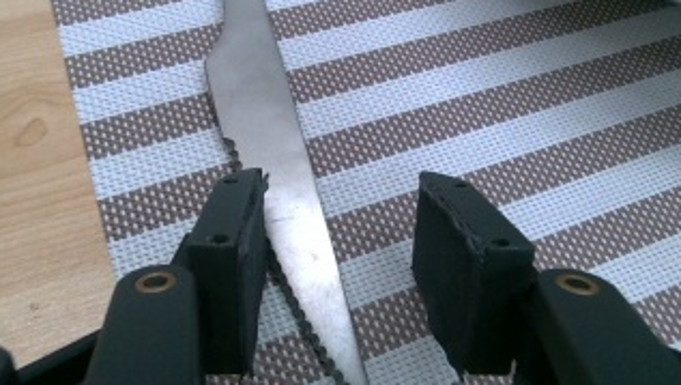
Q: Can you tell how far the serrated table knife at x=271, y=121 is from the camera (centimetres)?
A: roughly 12.4 cm
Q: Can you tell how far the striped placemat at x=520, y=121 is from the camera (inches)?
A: roughly 5.4 in
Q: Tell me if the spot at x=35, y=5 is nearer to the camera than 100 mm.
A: no
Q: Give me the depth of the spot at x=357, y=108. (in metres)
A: roughly 0.130 m
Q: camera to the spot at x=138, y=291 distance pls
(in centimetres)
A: roughly 6.5 cm
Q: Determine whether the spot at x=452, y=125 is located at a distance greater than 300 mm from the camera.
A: no
